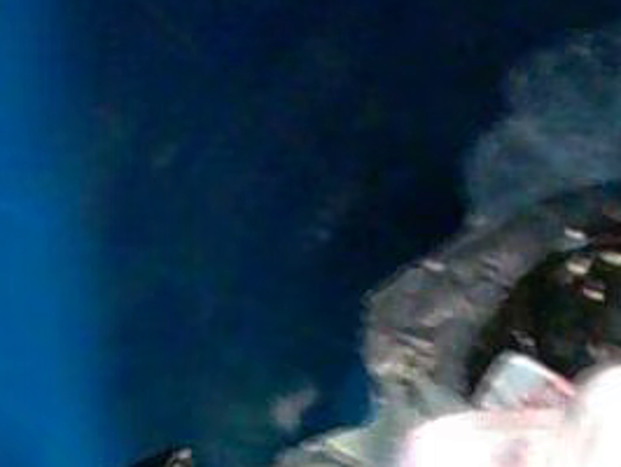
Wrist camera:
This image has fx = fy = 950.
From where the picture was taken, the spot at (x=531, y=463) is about 4.8 in away.
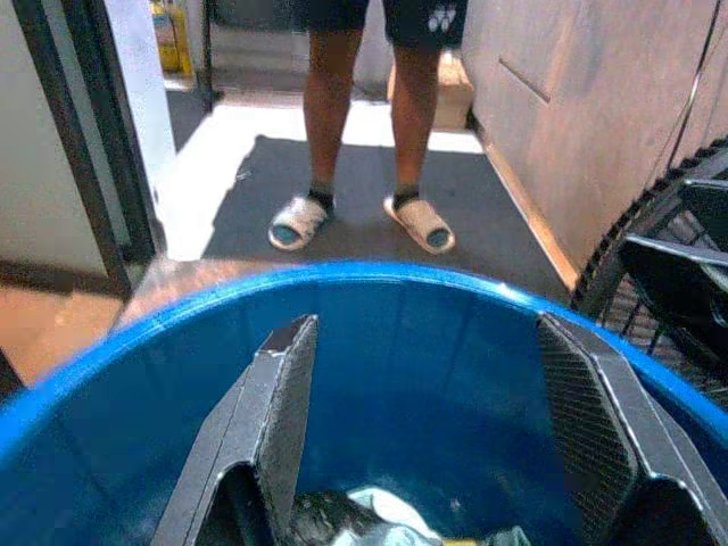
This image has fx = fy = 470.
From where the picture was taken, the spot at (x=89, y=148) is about 33.1 in away.
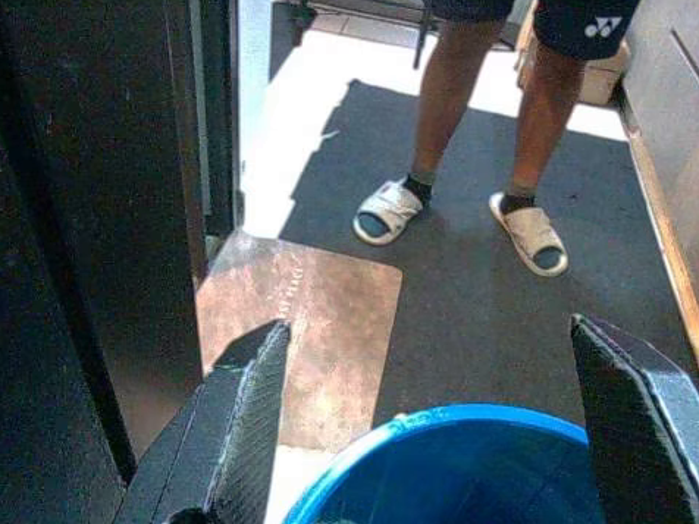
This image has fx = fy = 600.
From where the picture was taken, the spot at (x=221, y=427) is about 3.1 in away.
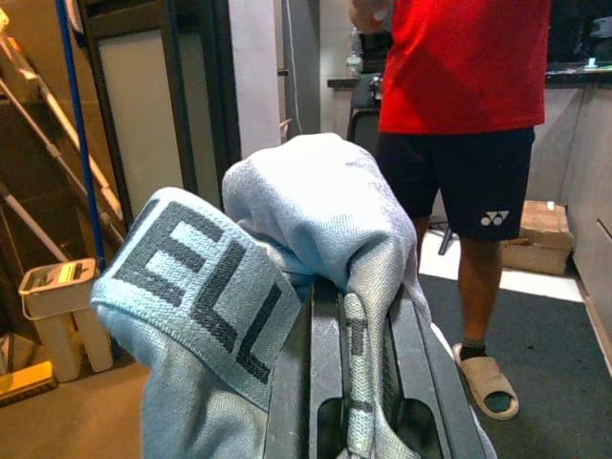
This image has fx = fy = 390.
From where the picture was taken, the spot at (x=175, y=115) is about 32.5 in away.
